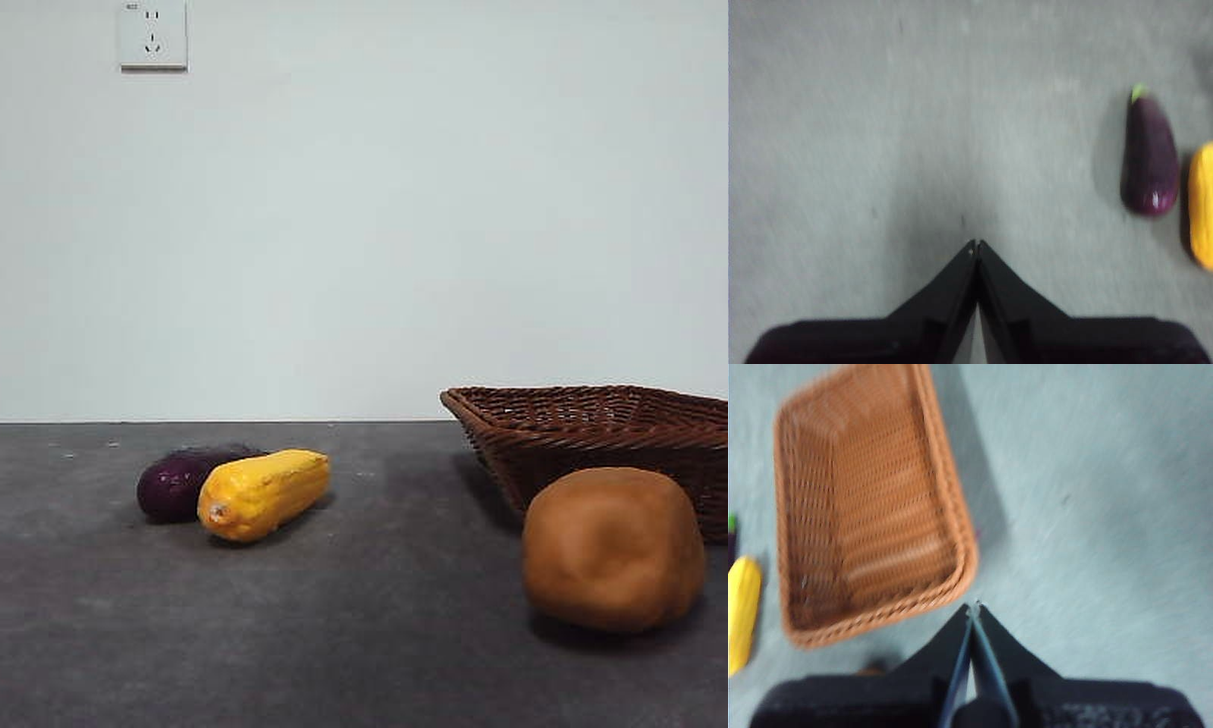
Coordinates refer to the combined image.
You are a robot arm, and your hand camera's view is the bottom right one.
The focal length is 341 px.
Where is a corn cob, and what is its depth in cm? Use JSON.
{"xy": [742, 610], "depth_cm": 38.0}
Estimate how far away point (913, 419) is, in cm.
39.4
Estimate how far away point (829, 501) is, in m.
0.393
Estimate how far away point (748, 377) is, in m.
0.559
